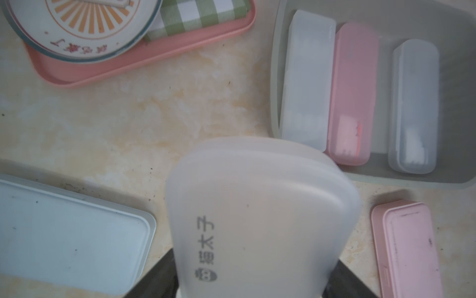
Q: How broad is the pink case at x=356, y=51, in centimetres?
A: about 7.6 cm
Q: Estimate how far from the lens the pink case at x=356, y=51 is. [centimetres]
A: about 27.8 cm
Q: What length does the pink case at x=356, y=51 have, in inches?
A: about 8.6 in
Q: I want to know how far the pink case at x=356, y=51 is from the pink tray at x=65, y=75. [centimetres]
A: about 43.0 cm
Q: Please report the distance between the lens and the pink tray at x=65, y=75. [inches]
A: about 8.5 in
